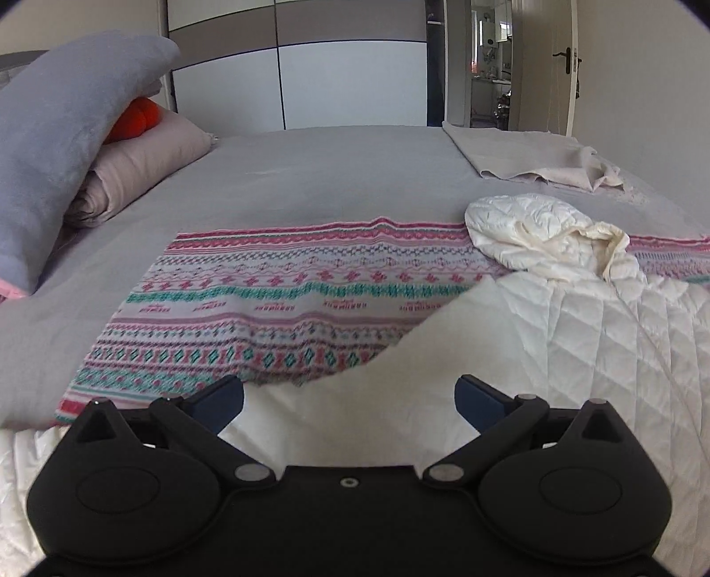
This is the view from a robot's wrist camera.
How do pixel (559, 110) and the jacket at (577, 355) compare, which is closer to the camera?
I'd say the jacket at (577, 355).
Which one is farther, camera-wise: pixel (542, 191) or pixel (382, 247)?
That's pixel (542, 191).
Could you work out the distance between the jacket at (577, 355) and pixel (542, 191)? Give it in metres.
0.500 m
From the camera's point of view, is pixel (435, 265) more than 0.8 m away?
Nope
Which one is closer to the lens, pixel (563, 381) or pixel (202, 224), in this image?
Pixel (563, 381) is nearer.
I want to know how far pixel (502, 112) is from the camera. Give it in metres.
Estimated at 3.306 m.
